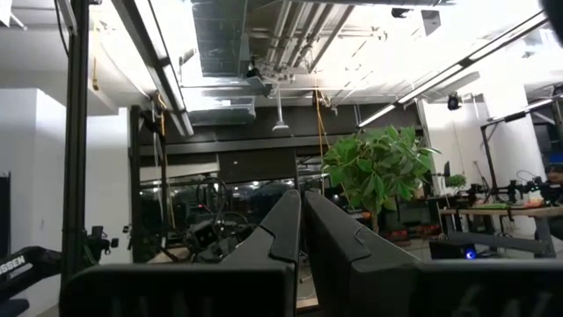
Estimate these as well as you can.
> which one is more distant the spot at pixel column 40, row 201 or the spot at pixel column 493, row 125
The spot at pixel column 493, row 125.
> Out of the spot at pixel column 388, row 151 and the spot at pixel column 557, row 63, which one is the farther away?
The spot at pixel column 557, row 63.
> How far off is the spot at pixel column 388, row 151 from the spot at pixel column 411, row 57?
3.47 m.
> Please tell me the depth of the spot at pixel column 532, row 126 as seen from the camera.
3.87 m.
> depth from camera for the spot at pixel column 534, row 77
3.92 m.
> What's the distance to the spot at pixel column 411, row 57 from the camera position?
3.49 m.
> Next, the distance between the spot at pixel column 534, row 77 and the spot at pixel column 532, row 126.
0.68 m.
